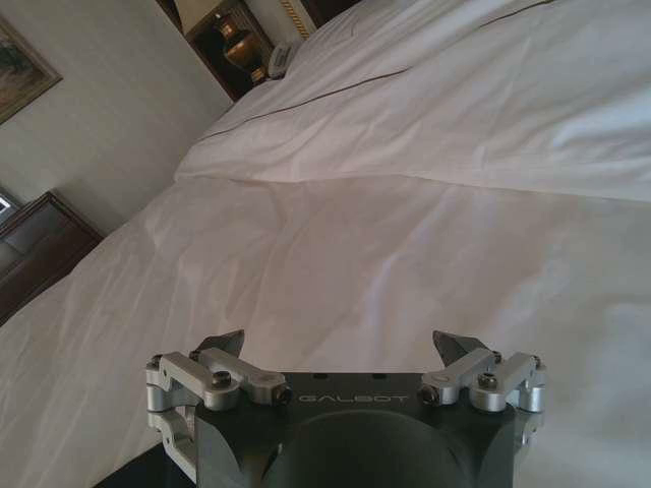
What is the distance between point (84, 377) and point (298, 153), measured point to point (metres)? Around 0.481 meters.
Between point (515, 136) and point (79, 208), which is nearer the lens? Point (515, 136).
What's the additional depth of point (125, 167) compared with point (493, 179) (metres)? Around 2.836 meters.
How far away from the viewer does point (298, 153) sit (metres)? Around 0.671 meters.
